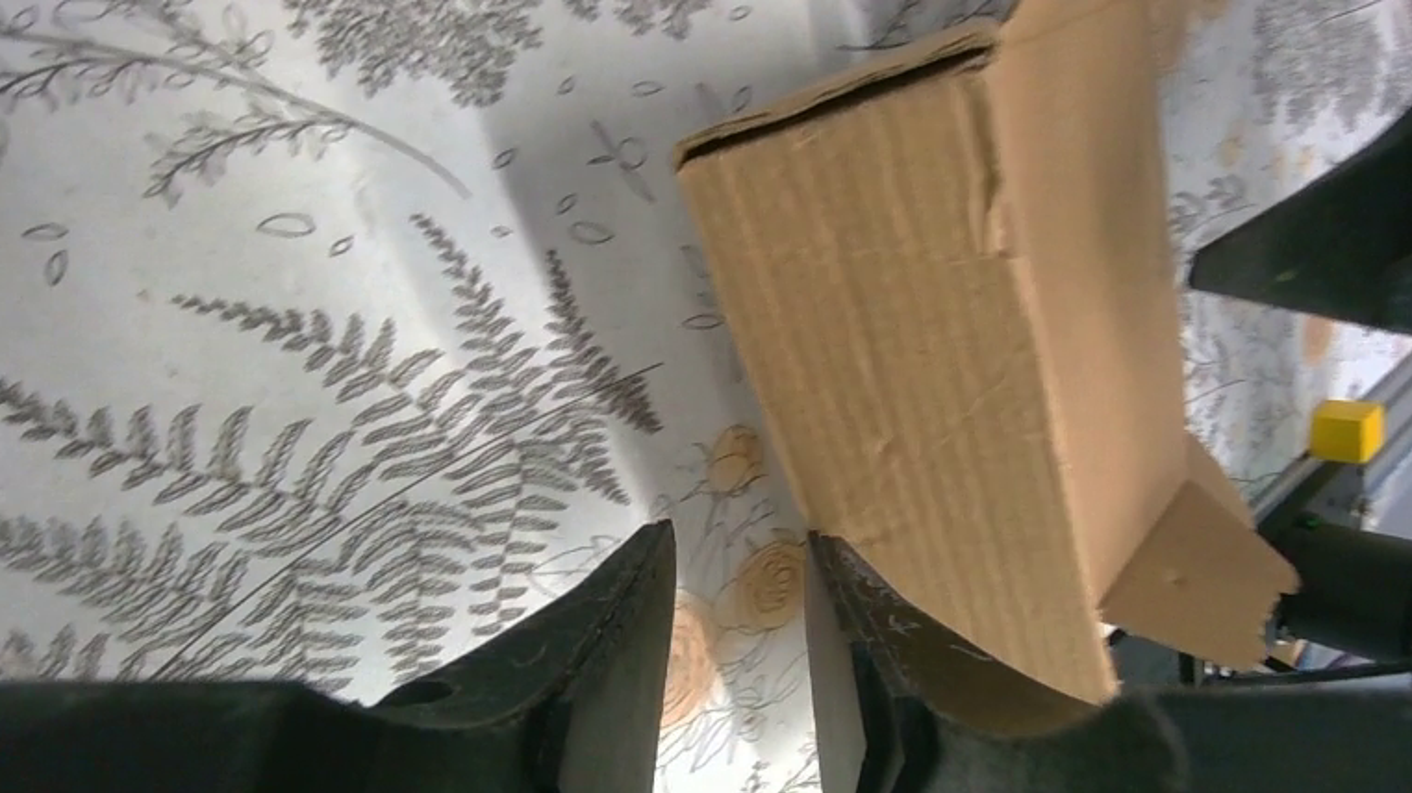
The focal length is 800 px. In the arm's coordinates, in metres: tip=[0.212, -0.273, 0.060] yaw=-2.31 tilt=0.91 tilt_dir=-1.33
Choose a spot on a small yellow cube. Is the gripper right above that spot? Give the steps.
Small yellow cube: at (1349, 421)
Where the gripper would land: (613, 502)
Gap right in the picture ≈ 0.421 m
Gap up in the picture ≈ -0.006 m (as if seen from straight overhead; perspective puts the point's pixel above the landing spot)
Picture right, in the arm's axes = (cos(yaw), sin(yaw)) = (cos(-2.31), sin(-2.31)) = (-0.674, -0.739)
Picture up, in the arm's axes = (-sin(yaw), cos(yaw)) = (0.739, -0.674)
Move = gap right · picture right + gap up · picture up = 0.421 · (-0.674, -0.739) + (-0.006) · (0.739, -0.674) = (-0.288, -0.307) m
Target = tip + move = (0.212, -0.273) + (-0.288, -0.307) = (-0.076, -0.580) m
Length of the move = √((-0.288)² + (-0.307)²) = 0.421 m
Lined up (within 0.02 m)? 0.421 ≥ 0.02, so no
